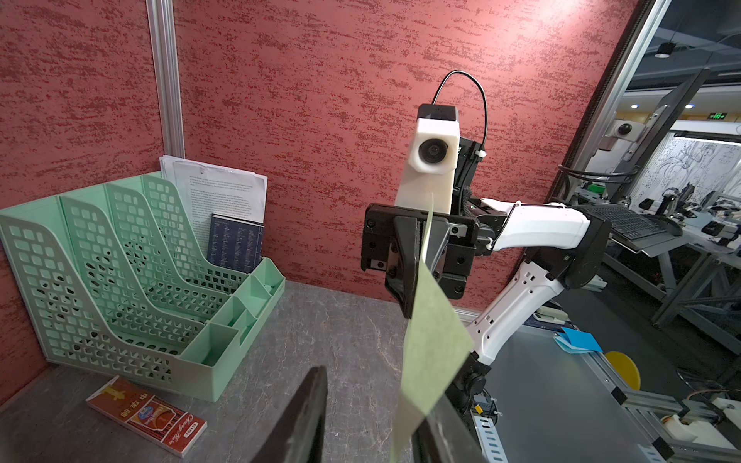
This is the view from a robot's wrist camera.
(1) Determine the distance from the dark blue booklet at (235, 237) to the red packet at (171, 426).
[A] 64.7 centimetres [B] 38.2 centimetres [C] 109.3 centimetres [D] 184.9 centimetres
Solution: B
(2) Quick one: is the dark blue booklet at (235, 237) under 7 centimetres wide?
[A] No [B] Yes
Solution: A
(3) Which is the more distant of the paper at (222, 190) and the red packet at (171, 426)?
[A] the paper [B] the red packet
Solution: A
